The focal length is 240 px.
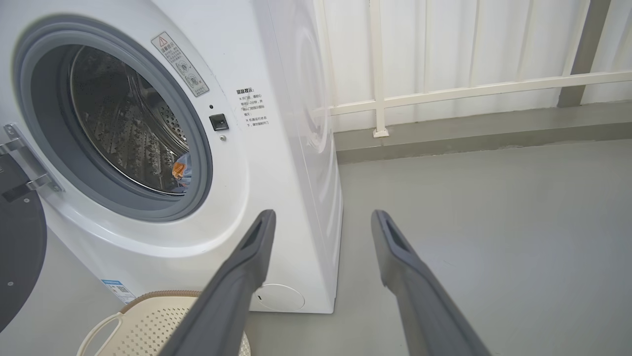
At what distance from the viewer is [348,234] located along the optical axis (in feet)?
2.41

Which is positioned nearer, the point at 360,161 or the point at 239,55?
the point at 239,55

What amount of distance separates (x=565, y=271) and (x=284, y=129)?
0.68m

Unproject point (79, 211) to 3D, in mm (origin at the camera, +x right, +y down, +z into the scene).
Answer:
(-481, 72, 471)

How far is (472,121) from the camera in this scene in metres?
1.09

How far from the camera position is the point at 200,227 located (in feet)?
1.47

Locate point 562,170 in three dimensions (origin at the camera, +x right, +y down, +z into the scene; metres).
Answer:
(0.837, -0.021, 0.790)

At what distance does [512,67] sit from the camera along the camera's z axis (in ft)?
3.21

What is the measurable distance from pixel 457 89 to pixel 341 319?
99.4 cm

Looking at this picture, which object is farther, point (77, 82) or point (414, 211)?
point (414, 211)

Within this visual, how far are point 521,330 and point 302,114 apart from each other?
1.845 ft

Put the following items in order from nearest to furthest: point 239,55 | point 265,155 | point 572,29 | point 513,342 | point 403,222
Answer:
1. point 239,55
2. point 265,155
3. point 513,342
4. point 403,222
5. point 572,29

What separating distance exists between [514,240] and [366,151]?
607 mm

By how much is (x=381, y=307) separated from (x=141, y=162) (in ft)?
2.17

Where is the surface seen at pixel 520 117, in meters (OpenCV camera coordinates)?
(0.895, -0.260, 1.037)

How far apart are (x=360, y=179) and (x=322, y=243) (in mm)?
559

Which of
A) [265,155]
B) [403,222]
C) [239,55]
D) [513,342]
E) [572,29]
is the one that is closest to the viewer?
[239,55]

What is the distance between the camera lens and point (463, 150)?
1006mm

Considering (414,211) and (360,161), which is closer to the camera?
(414,211)

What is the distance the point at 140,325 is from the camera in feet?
1.64

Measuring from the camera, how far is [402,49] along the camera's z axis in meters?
0.98

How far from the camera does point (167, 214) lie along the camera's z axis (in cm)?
43.9

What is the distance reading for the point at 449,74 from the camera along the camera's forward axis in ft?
3.31
